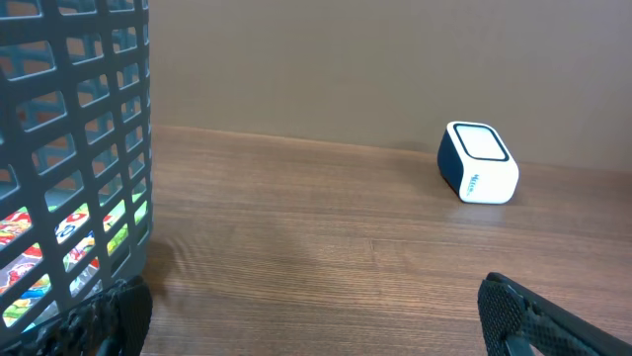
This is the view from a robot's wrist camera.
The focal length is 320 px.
<question>distance gripper fingertips→the grey plastic basket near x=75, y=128? Use a full sentence.</question>
<answer>The grey plastic basket lies roughly 16.2 centimeters from the fingertips.</answer>
